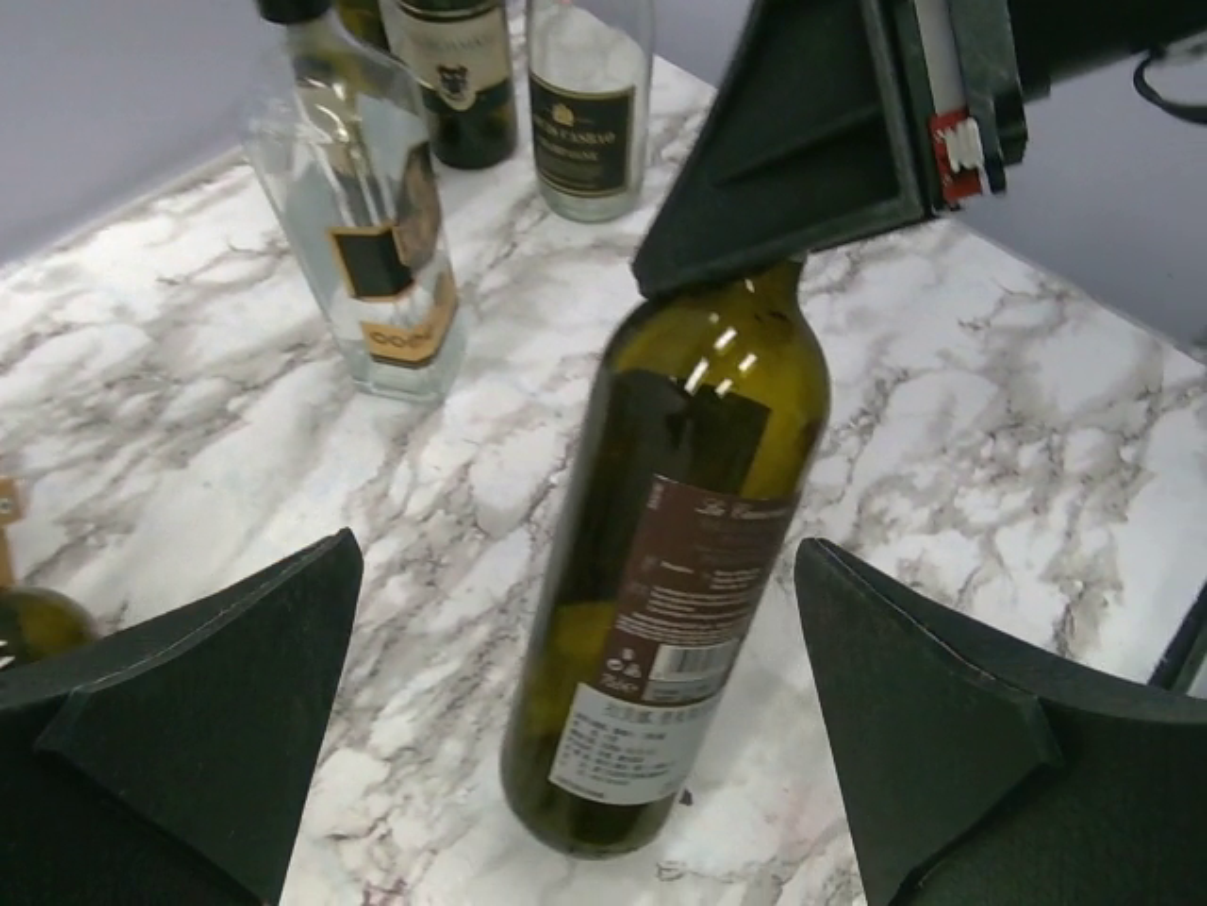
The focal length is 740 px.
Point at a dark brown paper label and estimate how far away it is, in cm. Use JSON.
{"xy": [579, 131], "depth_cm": 48.4}
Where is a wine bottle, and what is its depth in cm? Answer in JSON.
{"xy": [589, 67], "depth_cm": 45.0}
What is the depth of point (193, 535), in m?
0.42
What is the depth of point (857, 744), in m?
0.11
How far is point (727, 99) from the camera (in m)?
0.19
